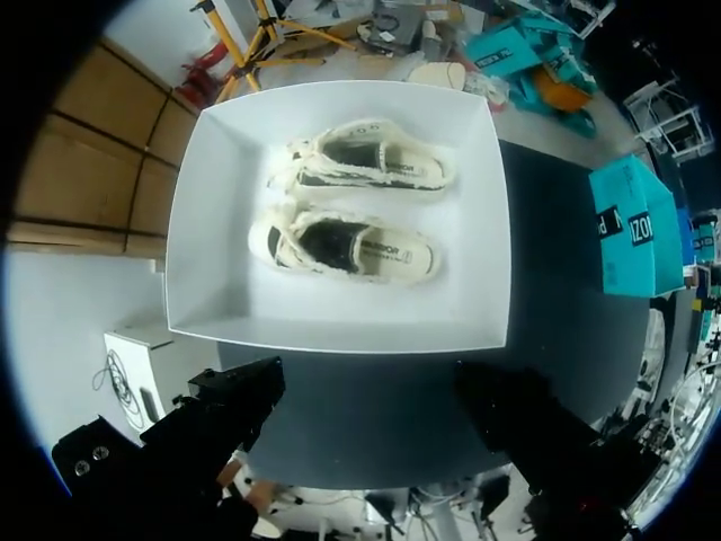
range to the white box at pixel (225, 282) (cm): 33.7
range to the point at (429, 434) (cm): 34.6
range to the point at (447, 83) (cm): 91.0
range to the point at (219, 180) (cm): 29.3
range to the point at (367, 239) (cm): 32.0
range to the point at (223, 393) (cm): 6.0
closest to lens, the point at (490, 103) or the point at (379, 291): point at (379, 291)
